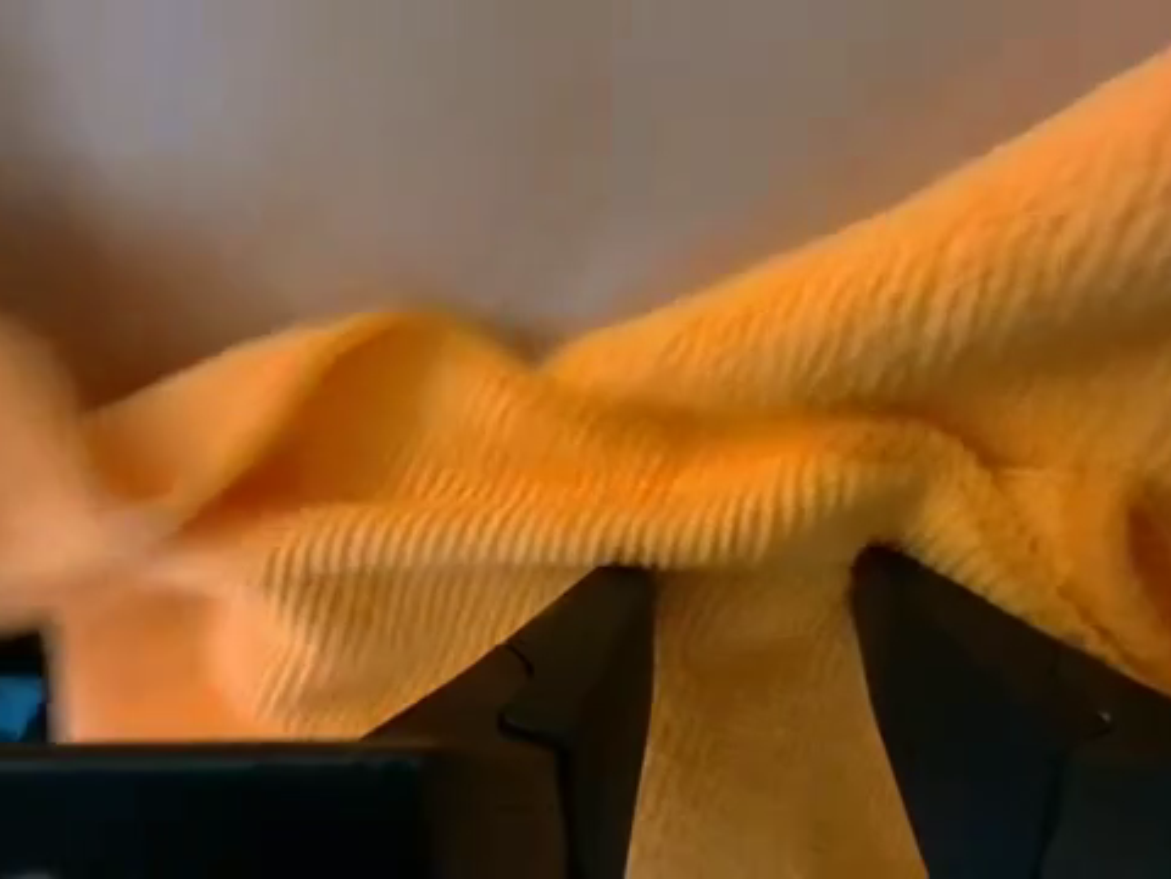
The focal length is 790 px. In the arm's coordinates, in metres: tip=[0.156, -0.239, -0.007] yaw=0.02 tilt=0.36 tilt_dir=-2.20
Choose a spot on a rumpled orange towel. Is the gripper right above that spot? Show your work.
Rumpled orange towel: pixel (886, 465)
Spot straight below the gripper: (769, 584)
Gap right in the picture ≈ 0.013 m
Gap up in the picture ≈ 0.023 m
Picture right, in the arm's axes = (cos(yaw), sin(yaw)) = (cos(0.02), sin(0.02)) = (1.000, 0.020)
Picture up, in the arm's axes = (-sin(yaw), cos(yaw)) = (-0.020, 1.000)
Move = gap right * picture right + gap up * picture up = 0.013 * (1.000, 0.020) + 0.023 * (-0.020, 1.000) = (0.013, 0.023) m
Goal = tip + move = (0.156, -0.239) + (0.013, 0.023) = (0.169, -0.216) m
Distance to move = sqrt(0.013^2 + 0.023^2) = 0.026 m
Lined up (within 0.02 m)? 0.026 >= 0.02, so no
